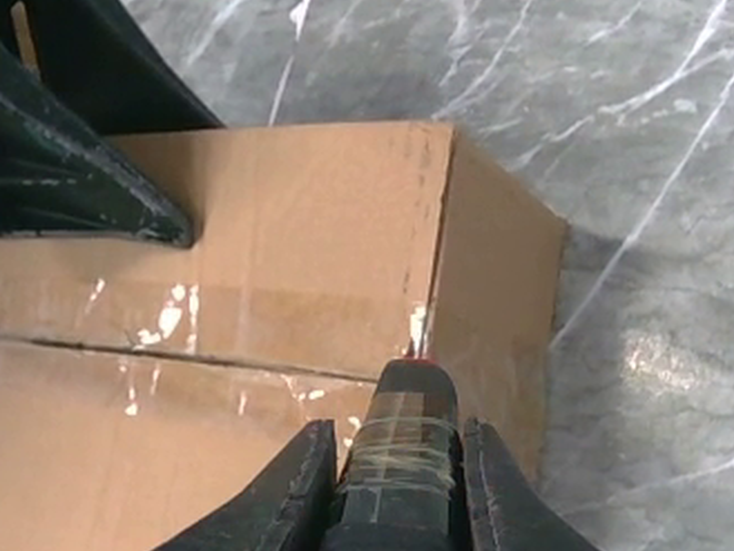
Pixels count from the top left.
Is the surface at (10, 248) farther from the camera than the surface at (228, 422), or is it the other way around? the surface at (10, 248)
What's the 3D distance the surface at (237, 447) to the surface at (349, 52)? 22.2 cm
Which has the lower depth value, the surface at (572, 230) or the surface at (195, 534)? the surface at (195, 534)
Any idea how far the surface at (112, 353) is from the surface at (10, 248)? 7.6 cm
